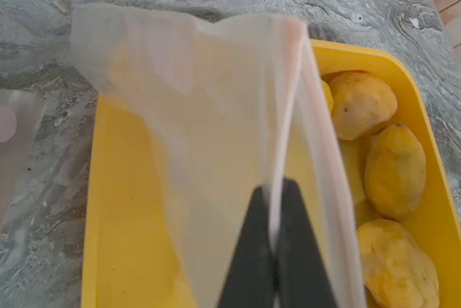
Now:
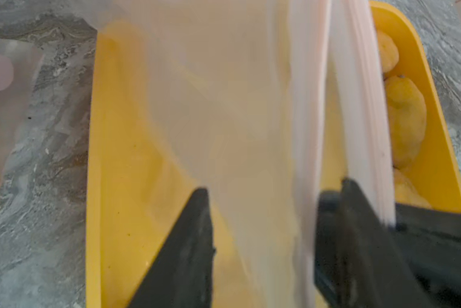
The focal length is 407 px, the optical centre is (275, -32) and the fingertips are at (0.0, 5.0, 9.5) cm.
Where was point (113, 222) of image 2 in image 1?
[108, 280]
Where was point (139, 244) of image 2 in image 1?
[133, 302]
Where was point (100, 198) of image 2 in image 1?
[96, 257]
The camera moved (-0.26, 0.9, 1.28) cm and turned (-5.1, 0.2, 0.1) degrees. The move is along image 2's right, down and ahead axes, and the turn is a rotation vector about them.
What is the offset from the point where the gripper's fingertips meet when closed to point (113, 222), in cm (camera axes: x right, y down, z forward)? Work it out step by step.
Match in image 1: (108, 280)
Lens distortion: small
Without the rotation = (108, 280) rotated by (5.1, -0.2, -0.1) degrees = (117, 227)
Shift in y = 227 - 222 = 5 px, too small to triangulate
Depth ≈ 27.7 cm
Right of the camera ≈ -11.0 cm
Down from the camera ≈ 16.1 cm
Offset = (right, down, depth) - fingertips = (-11.0, 16.1, 27.7) - (0.0, 5.0, 9.5) = (-11.0, 11.1, 18.2) cm
Would the fingertips close on that exact spot? no
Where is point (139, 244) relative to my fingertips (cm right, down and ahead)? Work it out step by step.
Match in image 1: (133, 302)
Lens distortion: small
Without the rotation = (133, 302) rotated by (5.1, -0.2, -0.1) degrees = (141, 246)
Shift in x = 141 - 139 = 2 px, too small to triangulate
Depth ≈ 28.5 cm
Right of the camera ≈ -9.5 cm
Down from the camera ≈ 18.1 cm
Offset = (right, down, depth) - fingertips = (-9.5, 18.1, 28.5) - (0.0, 5.0, 9.5) = (-9.5, 13.1, 19.0) cm
Would the fingertips close on that exact spot? no
